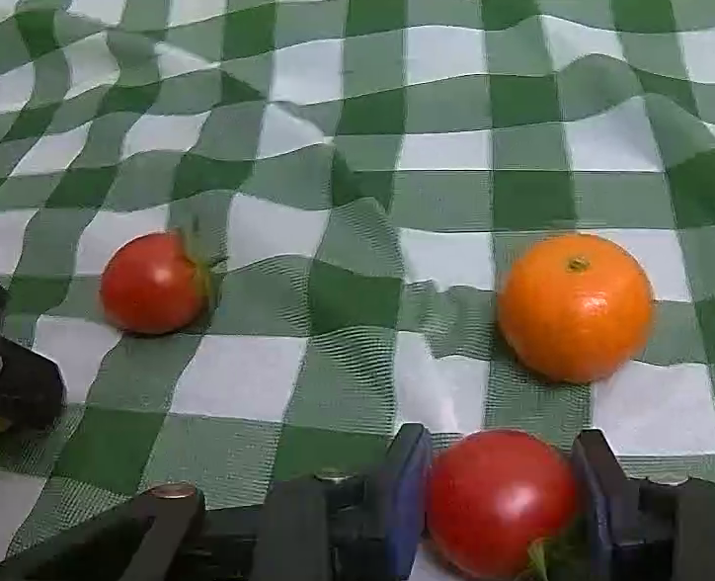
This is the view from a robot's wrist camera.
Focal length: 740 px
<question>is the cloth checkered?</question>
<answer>yes, it has a checkered pattern.</answer>
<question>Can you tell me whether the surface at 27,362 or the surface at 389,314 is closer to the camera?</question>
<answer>The surface at 27,362, by the look of it.</answer>
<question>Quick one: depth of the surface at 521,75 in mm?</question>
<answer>It's roughly 277 mm from the lens.</answer>
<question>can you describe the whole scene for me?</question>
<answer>a dark gripper is holding a round red tomato at the bottom of the view. another red tomato with a green stem sits on the left and an orange citrus fruit sits on the right. they're all over a wrinkled green and white checkered cloth.</answer>
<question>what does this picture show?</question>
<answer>it shows a gripper holding a red tomato above a green and white checked cloth, with another tomato and an orange fruit resting nearby.</answer>
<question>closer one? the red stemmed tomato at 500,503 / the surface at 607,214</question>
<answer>Going with the red stemmed tomato at 500,503.</answer>
